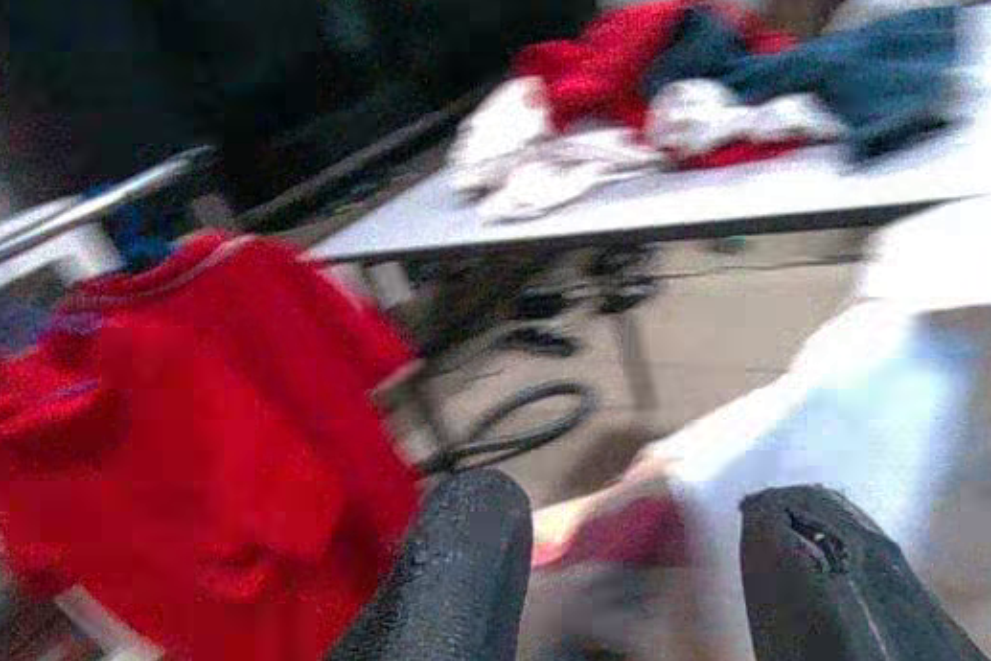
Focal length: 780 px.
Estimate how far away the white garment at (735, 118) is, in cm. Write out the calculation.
True size ≈ 19.9 cm
Opposite edges: (648, 118), (836, 118)
Size in the image = 836 - 648 = 188 px
Depth = focal length × true size / size in the image = 780 × 19.9 / 188 = 82.6 cm
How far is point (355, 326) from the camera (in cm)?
95.4
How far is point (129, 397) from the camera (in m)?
0.840
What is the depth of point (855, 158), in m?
0.714
